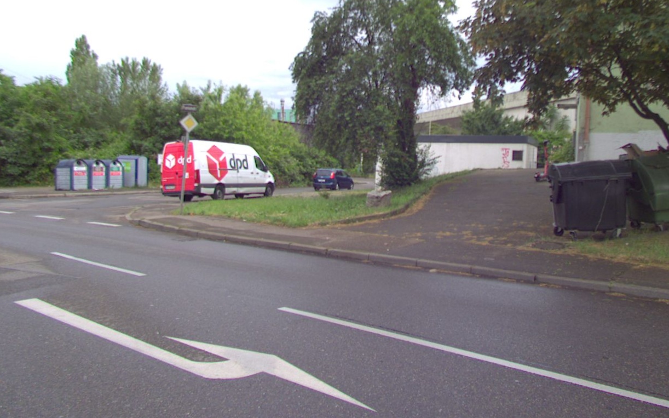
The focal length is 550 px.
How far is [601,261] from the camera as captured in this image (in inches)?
332

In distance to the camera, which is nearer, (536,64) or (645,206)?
(536,64)

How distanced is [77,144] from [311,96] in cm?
2628

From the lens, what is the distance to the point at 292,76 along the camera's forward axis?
18282 millimetres

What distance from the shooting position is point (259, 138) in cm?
3931

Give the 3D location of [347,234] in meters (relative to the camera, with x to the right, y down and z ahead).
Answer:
(0.29, 0.53, 11.97)

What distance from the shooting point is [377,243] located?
425 inches

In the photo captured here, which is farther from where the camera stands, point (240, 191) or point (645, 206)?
point (240, 191)

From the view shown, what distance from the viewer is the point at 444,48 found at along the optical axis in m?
15.7

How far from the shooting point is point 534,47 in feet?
25.8

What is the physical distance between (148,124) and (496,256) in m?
33.8

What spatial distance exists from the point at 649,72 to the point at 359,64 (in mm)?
9272

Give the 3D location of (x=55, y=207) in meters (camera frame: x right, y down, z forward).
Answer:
(-11.12, -0.09, 22.32)

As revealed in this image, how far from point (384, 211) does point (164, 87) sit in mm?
36113

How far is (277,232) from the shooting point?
12605 mm

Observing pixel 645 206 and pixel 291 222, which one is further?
pixel 291 222

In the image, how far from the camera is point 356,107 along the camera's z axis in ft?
53.2

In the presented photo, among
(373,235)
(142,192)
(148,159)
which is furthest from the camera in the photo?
(148,159)

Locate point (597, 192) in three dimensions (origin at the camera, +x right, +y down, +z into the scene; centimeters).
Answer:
(474, -29, 969)

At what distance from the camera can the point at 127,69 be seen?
42.1m

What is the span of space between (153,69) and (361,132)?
108ft

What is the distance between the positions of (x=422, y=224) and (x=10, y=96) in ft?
138

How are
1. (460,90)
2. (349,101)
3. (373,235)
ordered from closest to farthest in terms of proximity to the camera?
1. (373,235)
2. (349,101)
3. (460,90)
